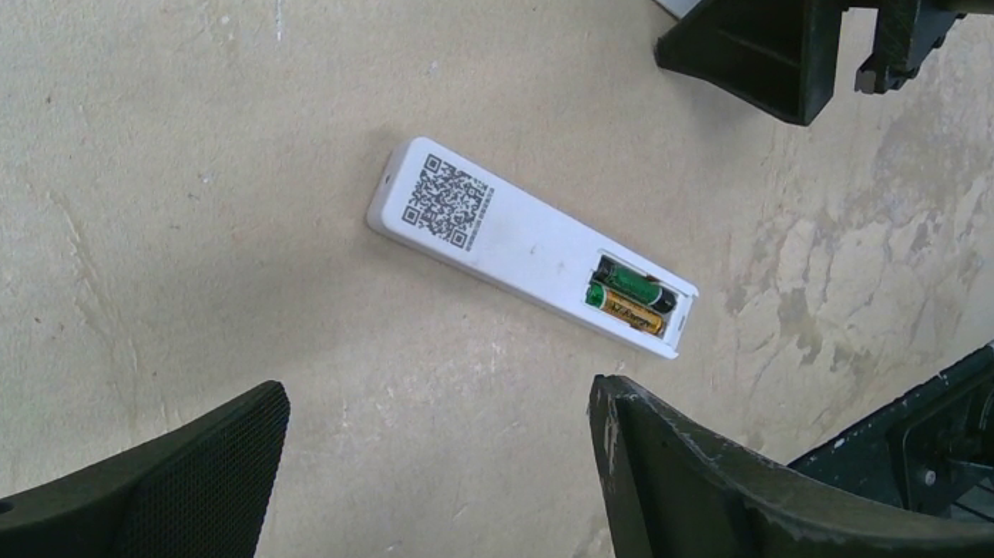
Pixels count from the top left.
Need depth of the remote control from the camera. A rough figure will do. Don't use digits. Answer: Nine inches
In this image, is the remote control narrower than 3 inches? Reply YES or NO. Answer: YES
